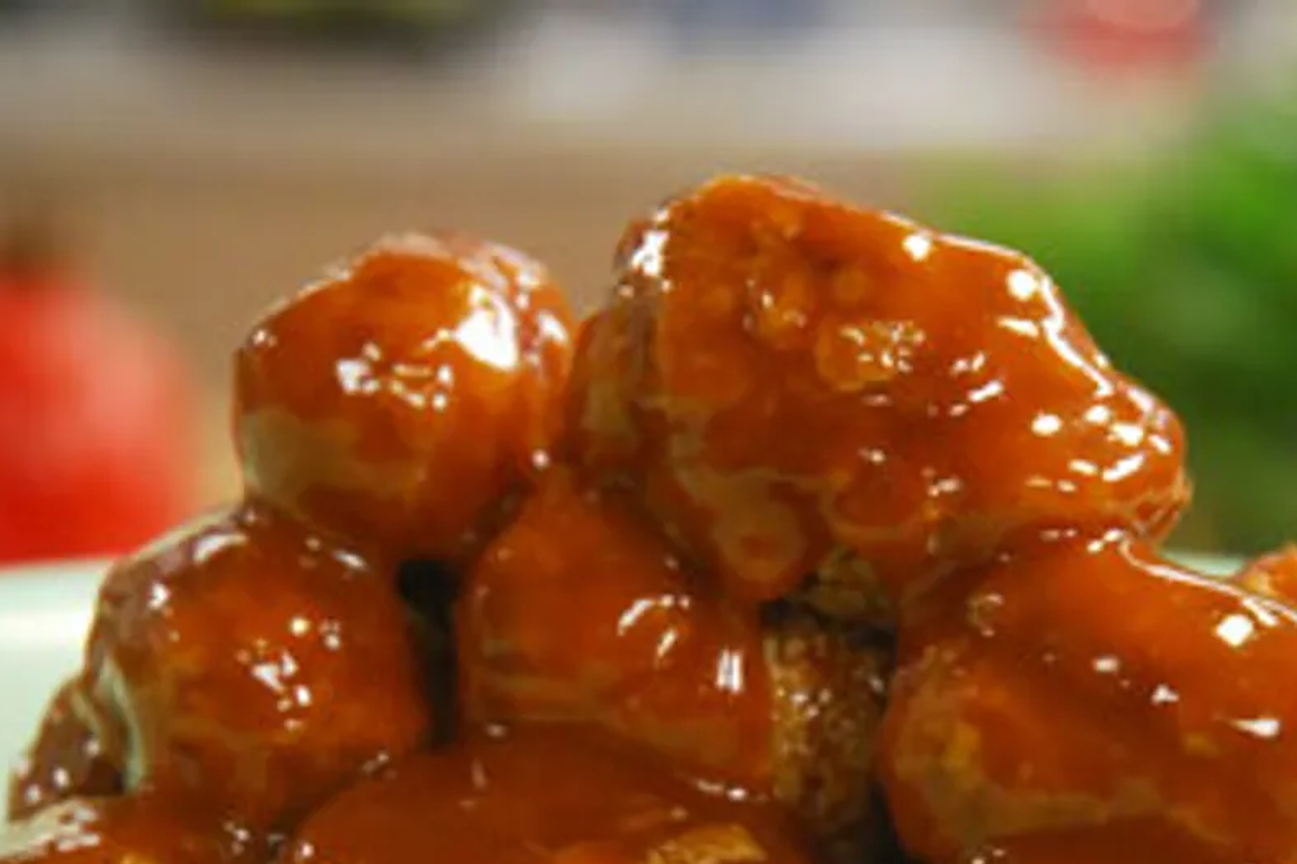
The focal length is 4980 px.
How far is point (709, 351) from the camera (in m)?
0.393
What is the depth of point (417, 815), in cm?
39.3
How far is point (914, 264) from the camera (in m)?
0.394
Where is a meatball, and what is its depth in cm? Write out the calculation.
Position in the image: (856, 395)
Endpoints: (584, 335), (1178, 461)
Apparent size = √((1178 − 584)² + (461 − 335)²) = 607 px
Actual size ≈ 4.8 cm
Depth = focal length × actual size / apparent size = 4980 × 4.8 / 607 = 39.4 cm
